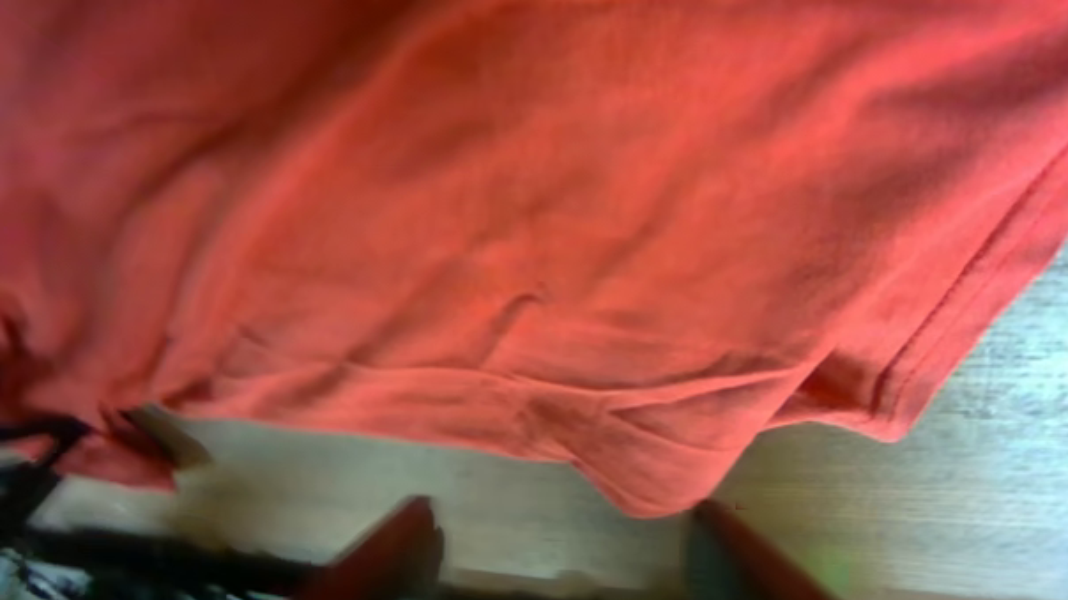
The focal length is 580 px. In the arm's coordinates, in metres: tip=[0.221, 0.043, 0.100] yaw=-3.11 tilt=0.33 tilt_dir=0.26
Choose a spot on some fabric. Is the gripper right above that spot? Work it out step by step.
Fabric: at (598, 236)
Spot straight below the gripper: (664, 283)
Gap right in the picture ≈ -0.023 m
Gap up in the picture ≈ 0.012 m
Picture right, in the arm's axes = (cos(yaw), sin(yaw)) = (cos(-3.11), sin(-3.11)) = (-1.000, -0.032)
Picture up, in the arm's axes = (-sin(yaw), cos(yaw)) = (0.032, -1.000)
Move = gap right × picture right + gap up × picture up = -0.023 × (-1.000, -0.032) + 0.012 × (0.032, -1.000) = (0.023, -0.011) m
Target = tip + move = (0.221, 0.043) + (0.023, -0.011) = (0.244, 0.032) m
Distance to move = √(0.023² + (-0.011)²) = 0.025 m
Lined up (within 0.02 m)? 0.025 ≥ 0.02, so no
